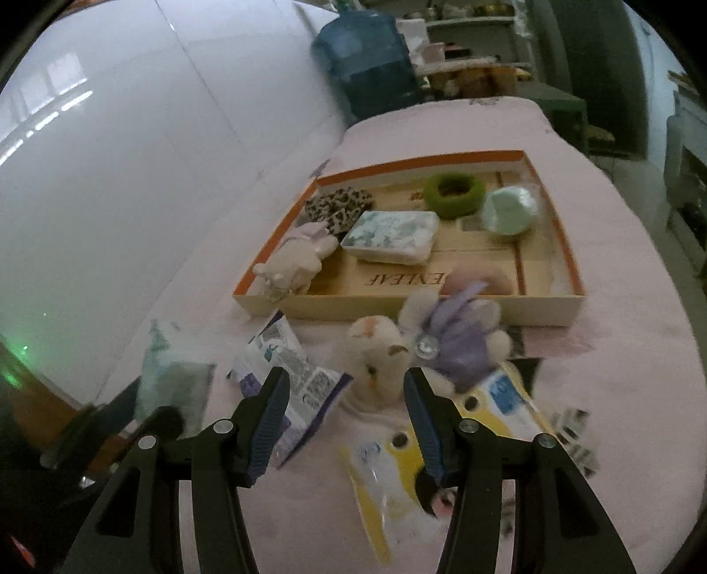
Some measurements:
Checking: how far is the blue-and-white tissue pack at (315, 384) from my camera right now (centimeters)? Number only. 15.6
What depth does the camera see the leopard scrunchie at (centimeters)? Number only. 29.3
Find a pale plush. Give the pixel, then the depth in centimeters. (296, 261), 21.9 centimetres
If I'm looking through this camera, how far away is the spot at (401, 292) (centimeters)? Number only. 21.9
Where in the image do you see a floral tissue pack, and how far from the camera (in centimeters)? (393, 236), 22.3 centimetres
